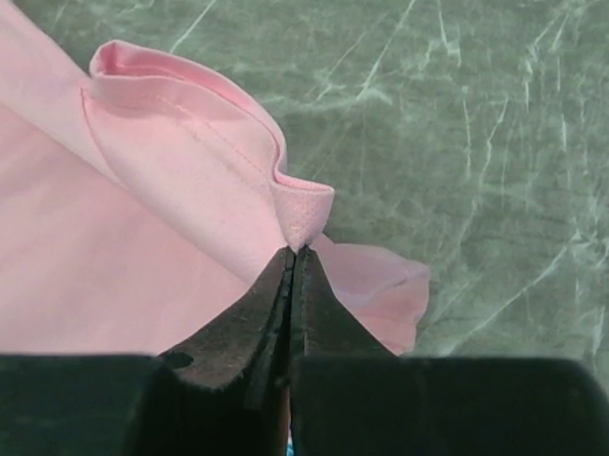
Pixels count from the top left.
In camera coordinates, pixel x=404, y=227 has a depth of 0.348 meters.
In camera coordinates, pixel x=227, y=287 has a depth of 0.329 meters.
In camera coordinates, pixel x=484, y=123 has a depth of 0.366 meters.
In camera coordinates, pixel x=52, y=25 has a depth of 0.339 meters.
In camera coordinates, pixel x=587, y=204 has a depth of 0.367 meters.
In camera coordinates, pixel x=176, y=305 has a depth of 0.324 meters.
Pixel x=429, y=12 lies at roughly 0.373 meters from the camera.
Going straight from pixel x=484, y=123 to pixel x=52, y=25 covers 0.294 meters.
